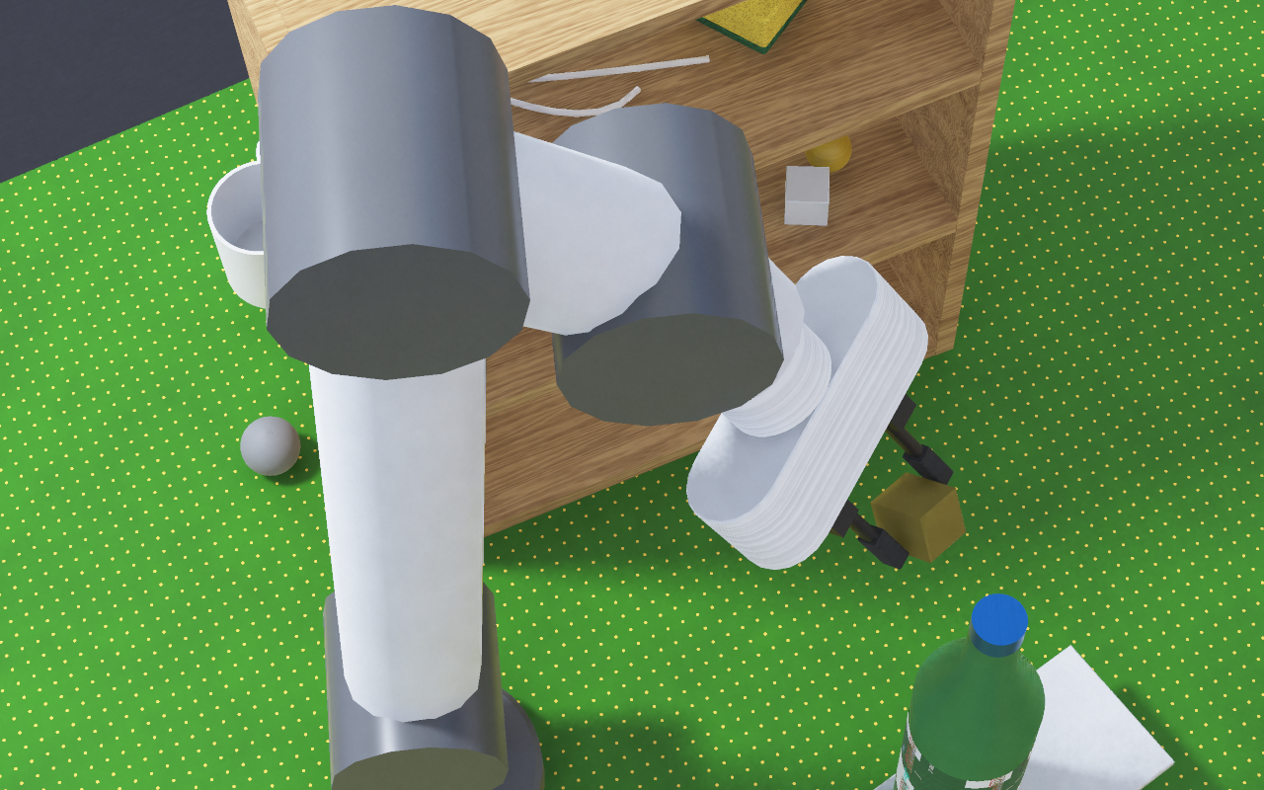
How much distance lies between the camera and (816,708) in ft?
5.454

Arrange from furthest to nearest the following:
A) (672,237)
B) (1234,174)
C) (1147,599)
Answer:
1. (1234,174)
2. (1147,599)
3. (672,237)

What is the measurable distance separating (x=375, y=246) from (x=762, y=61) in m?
0.592

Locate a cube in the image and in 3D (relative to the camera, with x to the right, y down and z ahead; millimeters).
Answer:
(807, 196), at (116, -132, 1605)

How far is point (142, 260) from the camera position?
6.067 feet

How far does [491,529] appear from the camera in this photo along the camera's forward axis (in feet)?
5.659

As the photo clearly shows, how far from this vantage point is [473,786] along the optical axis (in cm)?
148.6

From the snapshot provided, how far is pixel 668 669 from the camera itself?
167.9 centimetres

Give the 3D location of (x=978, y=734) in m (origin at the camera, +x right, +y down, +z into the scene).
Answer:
(0.195, 0.191, 1.371)

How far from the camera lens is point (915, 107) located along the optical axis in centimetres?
148.1

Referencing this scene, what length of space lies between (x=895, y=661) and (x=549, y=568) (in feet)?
0.823

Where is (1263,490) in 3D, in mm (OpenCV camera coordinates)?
(450, 68, 1731)

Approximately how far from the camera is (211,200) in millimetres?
1779

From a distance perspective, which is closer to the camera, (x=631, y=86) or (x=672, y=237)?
(x=672, y=237)

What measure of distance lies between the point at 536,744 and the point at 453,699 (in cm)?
21.0

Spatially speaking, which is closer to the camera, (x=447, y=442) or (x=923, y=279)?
(x=447, y=442)

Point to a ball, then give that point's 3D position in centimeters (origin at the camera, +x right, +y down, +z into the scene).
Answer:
[270,445], at (-25.7, 3.6, 172.5)

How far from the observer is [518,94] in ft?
4.849

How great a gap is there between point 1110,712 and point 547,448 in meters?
0.439
